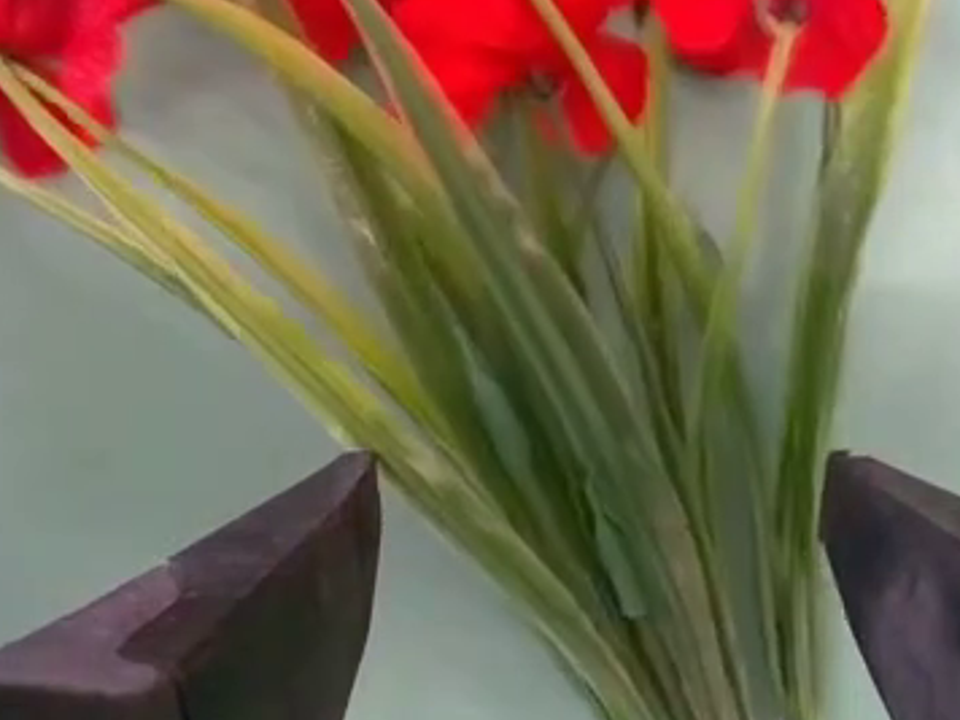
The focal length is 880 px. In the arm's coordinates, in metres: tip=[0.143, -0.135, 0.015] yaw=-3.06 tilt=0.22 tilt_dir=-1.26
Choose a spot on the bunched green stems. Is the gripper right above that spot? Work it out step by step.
Bunched green stems: pixel (589, 492)
Going straight down, the gripper lands at: (605, 457)
Error right in the picture ~ -0.002 m
Error up in the picture ~ -0.005 m
Picture right, in the arm's axes = (cos(yaw), sin(yaw)) = (cos(-3.06), sin(-3.06)) = (-0.997, -0.082)
Picture up, in the arm's axes = (-sin(yaw), cos(yaw)) = (0.082, -0.997)
Move = error right * picture right + error up * picture up = -0.002 * (-0.997, -0.082) + (-0.005) * (0.082, -0.997) = (0.002, 0.005) m
New position = tip + move = (0.143, -0.135) + (0.002, 0.005) = (0.145, -0.130) m
Length of the move = sqrt(0.002**2 + 0.005**2) = 0.005 m
Lined up (within 0.02 m)? 0.005 < 0.02, so yes
